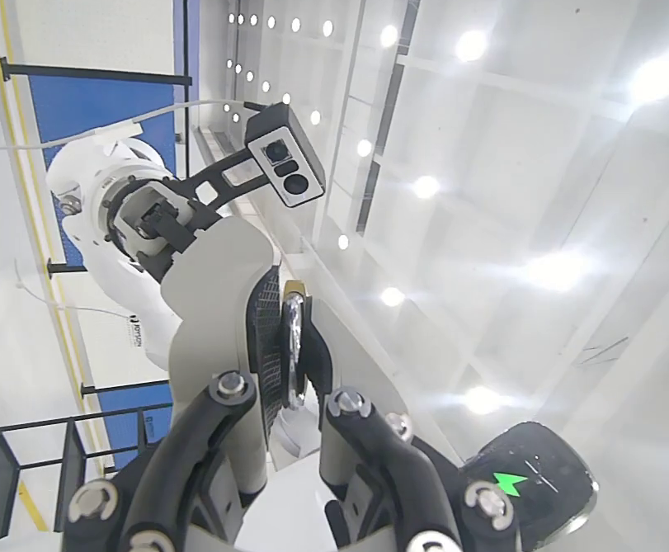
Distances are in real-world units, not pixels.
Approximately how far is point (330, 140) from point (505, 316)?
6.190 metres

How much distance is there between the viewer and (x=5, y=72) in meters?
2.352

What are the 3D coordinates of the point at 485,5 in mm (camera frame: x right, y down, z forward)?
(2615, -4695, 7218)

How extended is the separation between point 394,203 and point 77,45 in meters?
7.334

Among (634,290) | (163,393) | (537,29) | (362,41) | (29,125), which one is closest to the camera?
(29,125)

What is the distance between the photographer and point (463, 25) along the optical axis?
763.2 cm

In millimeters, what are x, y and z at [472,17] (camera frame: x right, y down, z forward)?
(2464, -4628, 7460)

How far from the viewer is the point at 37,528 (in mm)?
2296

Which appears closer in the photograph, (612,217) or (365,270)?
(612,217)

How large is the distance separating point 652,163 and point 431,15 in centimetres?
517.4

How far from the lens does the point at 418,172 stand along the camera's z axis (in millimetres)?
8656

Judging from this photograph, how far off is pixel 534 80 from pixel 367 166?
396.5cm

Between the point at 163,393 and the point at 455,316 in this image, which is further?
the point at 455,316

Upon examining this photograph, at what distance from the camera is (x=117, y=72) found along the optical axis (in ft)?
8.565

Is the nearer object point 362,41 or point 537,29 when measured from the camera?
point 537,29

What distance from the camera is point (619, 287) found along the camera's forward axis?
569.8 cm

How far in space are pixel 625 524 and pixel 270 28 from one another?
42.770 ft

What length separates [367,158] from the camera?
9.769 m

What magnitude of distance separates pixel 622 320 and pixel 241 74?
11071 mm

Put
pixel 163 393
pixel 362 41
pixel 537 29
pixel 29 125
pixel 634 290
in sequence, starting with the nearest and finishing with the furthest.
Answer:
pixel 29 125 < pixel 163 393 < pixel 634 290 < pixel 537 29 < pixel 362 41

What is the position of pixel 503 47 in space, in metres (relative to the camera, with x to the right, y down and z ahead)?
(2.857, -3.866, 7.070)

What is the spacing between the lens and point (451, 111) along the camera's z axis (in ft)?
26.224

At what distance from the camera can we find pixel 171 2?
251.1 cm
